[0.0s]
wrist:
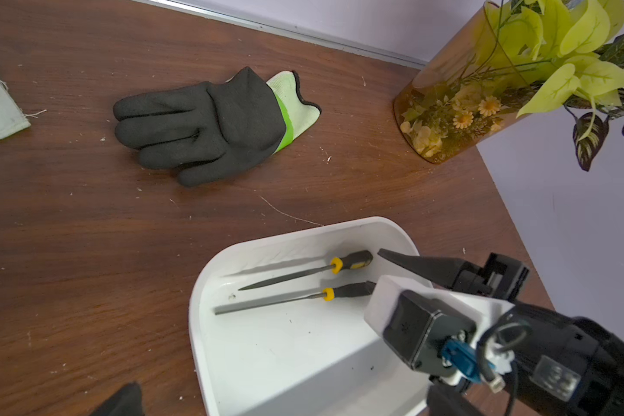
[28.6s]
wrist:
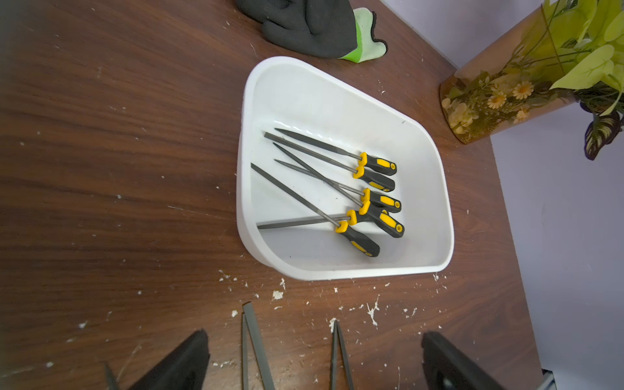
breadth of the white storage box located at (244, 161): 16 cm
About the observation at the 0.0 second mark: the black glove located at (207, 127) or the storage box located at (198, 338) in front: the storage box
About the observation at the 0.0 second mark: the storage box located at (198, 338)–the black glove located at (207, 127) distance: 20 cm
